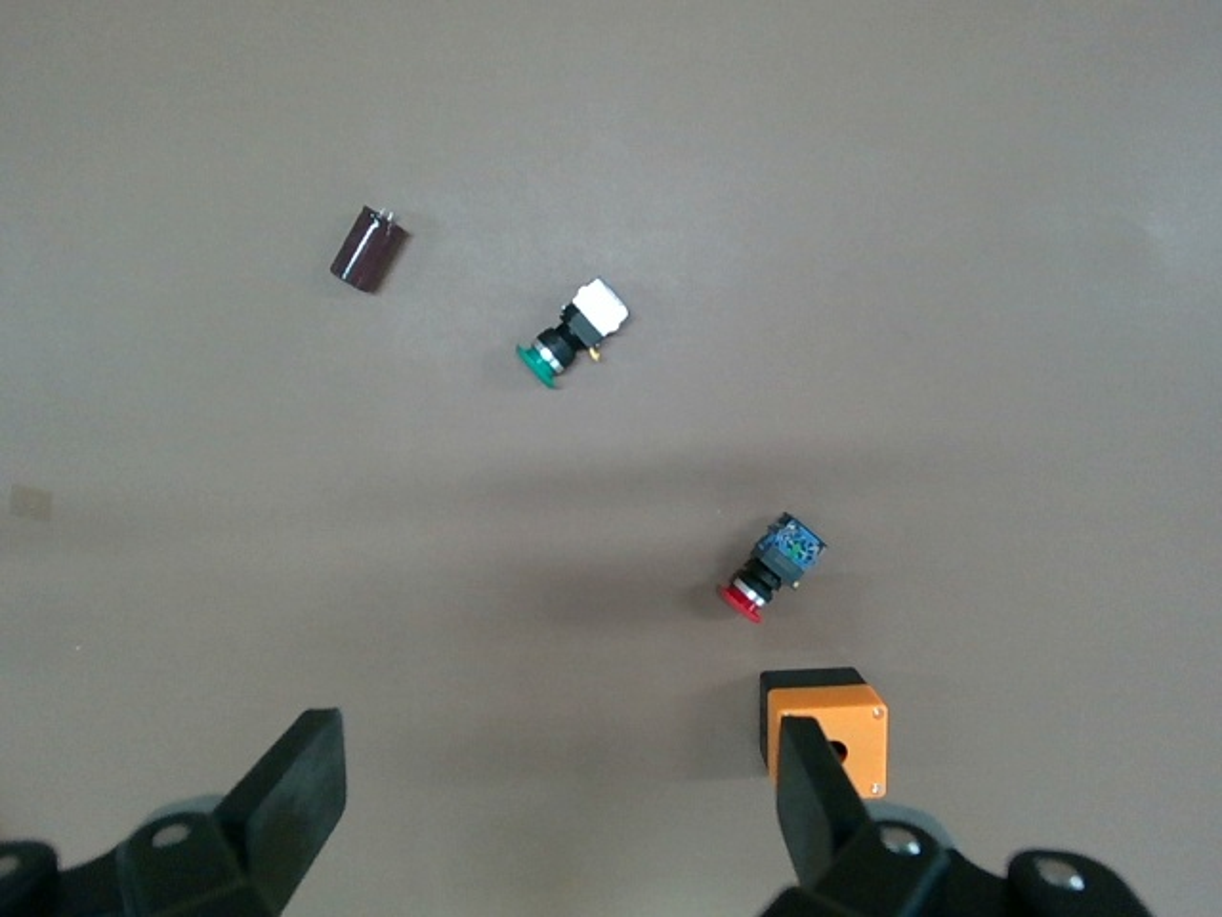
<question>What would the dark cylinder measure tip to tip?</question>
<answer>2.1 in</answer>
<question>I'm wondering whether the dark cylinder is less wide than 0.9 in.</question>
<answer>No</answer>
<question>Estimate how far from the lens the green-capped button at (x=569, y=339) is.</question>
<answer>19.9 in</answer>
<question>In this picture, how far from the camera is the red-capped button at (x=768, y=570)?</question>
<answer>21.2 in</answer>
